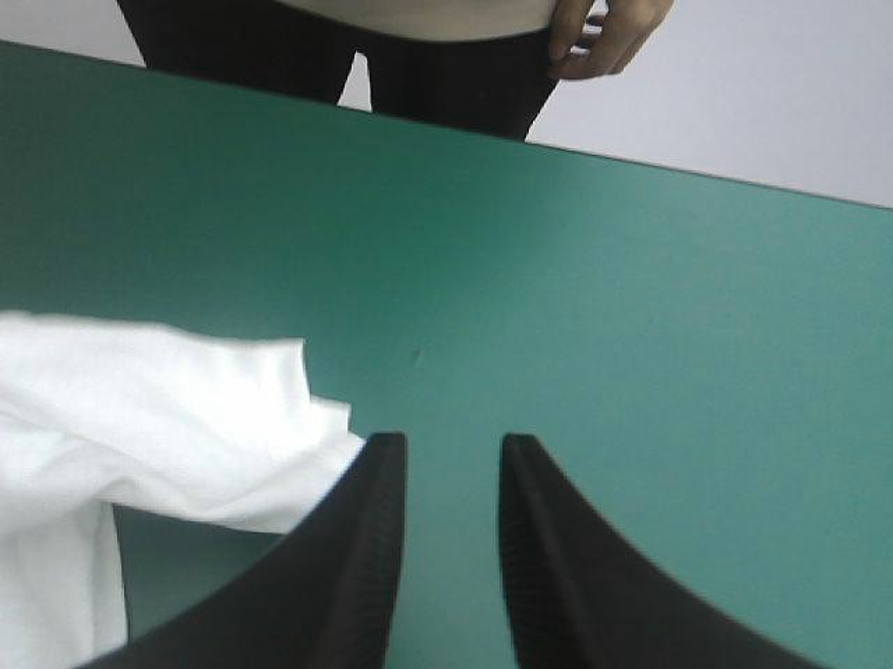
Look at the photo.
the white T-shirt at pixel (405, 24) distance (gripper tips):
41.3 centimetres
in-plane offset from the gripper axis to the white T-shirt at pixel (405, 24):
left: 2.9 centimetres, then up: 8.4 centimetres
